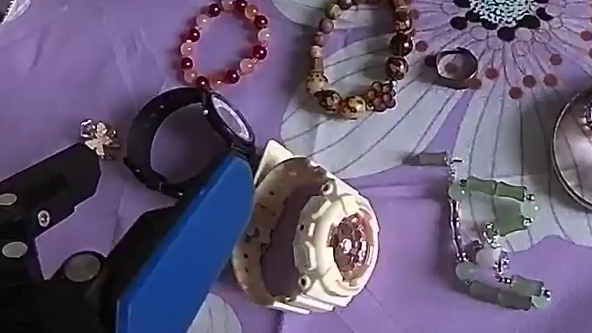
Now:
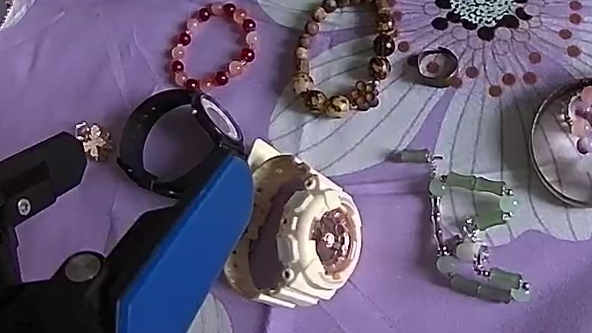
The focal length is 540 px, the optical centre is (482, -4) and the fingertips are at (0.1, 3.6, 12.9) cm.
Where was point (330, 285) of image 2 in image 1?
[347, 292]
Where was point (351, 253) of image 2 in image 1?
[368, 259]
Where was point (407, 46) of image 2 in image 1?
[424, 46]
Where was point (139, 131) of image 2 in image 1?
[146, 130]
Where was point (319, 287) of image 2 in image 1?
[335, 294]
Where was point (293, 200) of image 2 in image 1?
[310, 205]
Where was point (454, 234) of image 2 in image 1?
[473, 240]
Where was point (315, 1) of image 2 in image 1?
out of view
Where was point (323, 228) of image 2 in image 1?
[340, 234]
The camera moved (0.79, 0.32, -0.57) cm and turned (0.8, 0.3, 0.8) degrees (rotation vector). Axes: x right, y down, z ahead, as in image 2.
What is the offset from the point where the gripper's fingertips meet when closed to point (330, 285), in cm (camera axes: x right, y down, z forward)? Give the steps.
Match in image 1: (347, 292)
Lens distortion: large, but it mostly cancels out here
With the camera's turn undone = (347, 292) rotated by (-0.8, -0.3, -0.8) degrees = (347, 304)
Shift in y = 304 - 285 = 19 px
Pixels from centre = 304 - (-4) = 308 px
Depth = (focal length * move down - pixels from centre * move ahead) / shift = (540 * 0.32 - 308 * (-0.57)) / 19 = (172.8 - (-175.56)) / 19 = 348.36 / 19 = 18.3 cm
Right of the camera: about -5.9 cm
Down from the camera: about 11.2 cm
Offset = (right, down, depth) - fingertips = (-5.9, 11.2, 18.3) - (0.1, 3.6, 12.9) = (-6.0, 7.6, 5.4) cm
Between the fingers? no
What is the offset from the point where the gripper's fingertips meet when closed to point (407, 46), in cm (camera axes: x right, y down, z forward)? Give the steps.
Match in image 1: (424, 46)
Lens distortion: small
With the camera's turn undone = (424, 46) rotated by (-0.8, -0.3, -0.8) degrees = (422, 54)
Shift in x = 422 - 407 = 15 px
Pixels from centre = 422 - 482 = -60 px
Depth = (focal length * move right - pixels from centre * move ahead) / shift = (540 * 0.79 - (-60) * (-0.57)) / 15 = (426.6 - 34.2) / 15 = 392.4 / 15 = 26.2 cm
Right of the camera = (x - centre x) * depth / focal length = (407 - 482) * 26.2 / 540 = -3.6 cm
Down from the camera = (y - centre y) * depth / focal length = (46 - (-4)) * 26.2 / 540 = 2.4 cm
Offset = (right, down, depth) - fingertips = (-3.6, 2.4, 26.2) - (0.1, 3.6, 12.9) = (-3.7, -1.2, 13.3) cm
Between the fingers? no
